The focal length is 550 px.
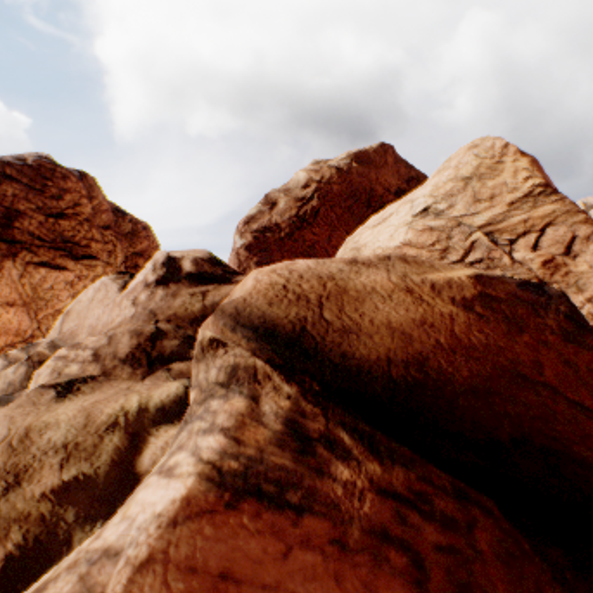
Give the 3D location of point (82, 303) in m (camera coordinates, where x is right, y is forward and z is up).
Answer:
(-4.31, 11.83, -0.21)

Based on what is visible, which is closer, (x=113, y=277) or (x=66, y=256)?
(x=113, y=277)

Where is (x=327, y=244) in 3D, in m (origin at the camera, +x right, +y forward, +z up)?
(3.36, 56.87, 4.99)

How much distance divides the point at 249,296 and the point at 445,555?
340 centimetres

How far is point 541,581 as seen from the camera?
433 cm

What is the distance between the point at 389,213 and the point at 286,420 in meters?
38.4

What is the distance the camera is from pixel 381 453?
4949 mm

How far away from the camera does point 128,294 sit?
34.3ft

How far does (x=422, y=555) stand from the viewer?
4.42 meters

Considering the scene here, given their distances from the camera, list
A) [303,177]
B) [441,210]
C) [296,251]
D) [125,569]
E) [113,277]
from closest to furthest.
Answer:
1. [125,569]
2. [113,277]
3. [441,210]
4. [296,251]
5. [303,177]

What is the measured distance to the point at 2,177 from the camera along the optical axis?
99.7ft

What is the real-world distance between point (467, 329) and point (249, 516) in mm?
3032

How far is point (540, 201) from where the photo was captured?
37.0 m

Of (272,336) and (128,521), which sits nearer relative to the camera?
(128,521)

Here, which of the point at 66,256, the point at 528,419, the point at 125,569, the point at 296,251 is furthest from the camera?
the point at 296,251

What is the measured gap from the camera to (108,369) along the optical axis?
8.34 m

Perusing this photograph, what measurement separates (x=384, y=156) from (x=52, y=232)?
41660 millimetres

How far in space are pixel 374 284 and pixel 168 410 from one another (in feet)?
9.86

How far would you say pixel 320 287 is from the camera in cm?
628

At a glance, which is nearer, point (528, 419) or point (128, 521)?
point (128, 521)

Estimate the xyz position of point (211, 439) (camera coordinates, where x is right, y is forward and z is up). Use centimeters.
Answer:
(-72, 475, -125)

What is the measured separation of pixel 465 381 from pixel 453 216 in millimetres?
34449

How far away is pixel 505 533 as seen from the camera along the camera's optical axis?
4560 millimetres
